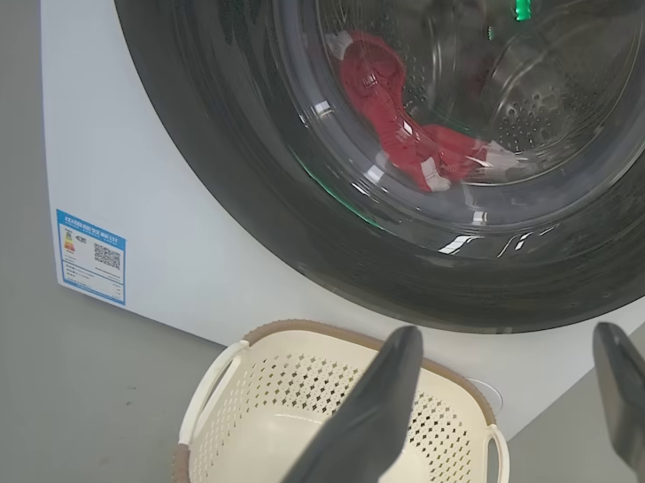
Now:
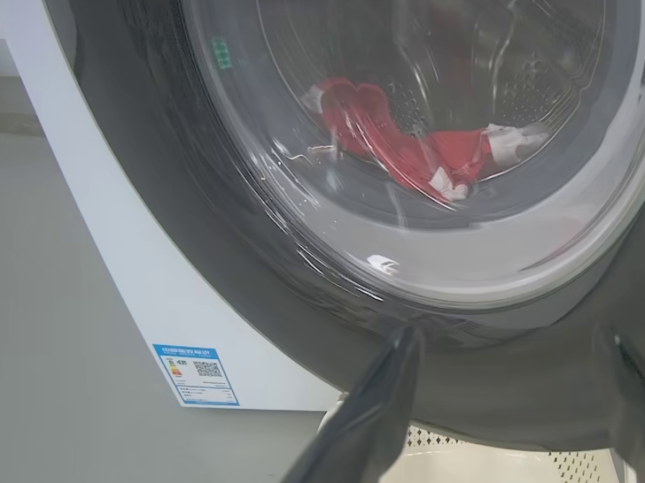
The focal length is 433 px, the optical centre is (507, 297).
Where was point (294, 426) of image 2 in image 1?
[179, 348]
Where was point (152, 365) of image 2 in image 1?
[45, 232]
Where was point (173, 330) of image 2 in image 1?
[87, 203]
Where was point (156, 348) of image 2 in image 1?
[59, 214]
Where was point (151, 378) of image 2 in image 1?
[37, 245]
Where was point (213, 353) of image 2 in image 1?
[121, 243]
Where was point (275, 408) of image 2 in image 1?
[165, 322]
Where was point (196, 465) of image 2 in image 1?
[54, 353]
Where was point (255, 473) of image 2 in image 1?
[119, 383]
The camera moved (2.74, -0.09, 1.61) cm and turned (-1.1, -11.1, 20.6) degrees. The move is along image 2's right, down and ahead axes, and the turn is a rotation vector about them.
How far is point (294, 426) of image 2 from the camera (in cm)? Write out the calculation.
Same point in image 1: (179, 348)
Lens distortion: too large to triangulate
Depth by eye ≈ 51.3 cm
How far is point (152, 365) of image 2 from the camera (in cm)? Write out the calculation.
Same point in image 1: (45, 232)
Lens distortion: too large to triangulate
Depth by eye ≈ 52.3 cm
